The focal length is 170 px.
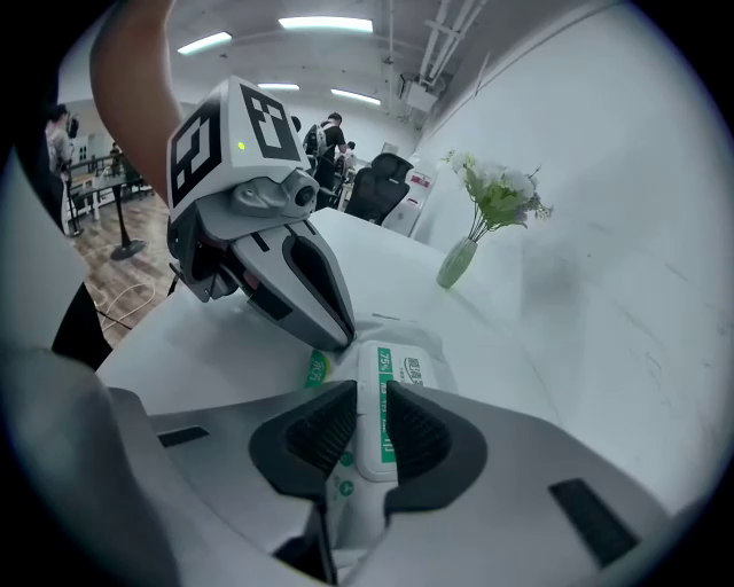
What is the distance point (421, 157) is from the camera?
4.683 ft

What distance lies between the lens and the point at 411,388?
9.6 cm

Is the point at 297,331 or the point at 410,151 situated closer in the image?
the point at 297,331

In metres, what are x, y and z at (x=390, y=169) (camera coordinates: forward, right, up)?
(1.149, 0.172, 0.980)

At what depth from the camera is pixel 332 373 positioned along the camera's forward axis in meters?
0.127

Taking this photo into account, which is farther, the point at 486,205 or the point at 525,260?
the point at 525,260

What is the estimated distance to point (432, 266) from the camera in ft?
1.696

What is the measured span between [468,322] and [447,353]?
0.422ft

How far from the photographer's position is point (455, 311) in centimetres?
34.1

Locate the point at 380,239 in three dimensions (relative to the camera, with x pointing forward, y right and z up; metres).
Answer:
(0.552, 0.040, 0.190)

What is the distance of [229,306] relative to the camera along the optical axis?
166 millimetres

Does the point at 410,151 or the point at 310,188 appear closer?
the point at 310,188

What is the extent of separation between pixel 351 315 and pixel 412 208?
189.8cm

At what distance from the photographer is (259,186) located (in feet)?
0.284

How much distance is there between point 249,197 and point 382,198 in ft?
4.934

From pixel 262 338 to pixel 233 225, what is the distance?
0.381 ft

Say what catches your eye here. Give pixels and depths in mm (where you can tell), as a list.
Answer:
- flat white lid (379,404): 113 mm
- white wall (641,228)

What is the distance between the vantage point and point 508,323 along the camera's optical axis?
1.270ft
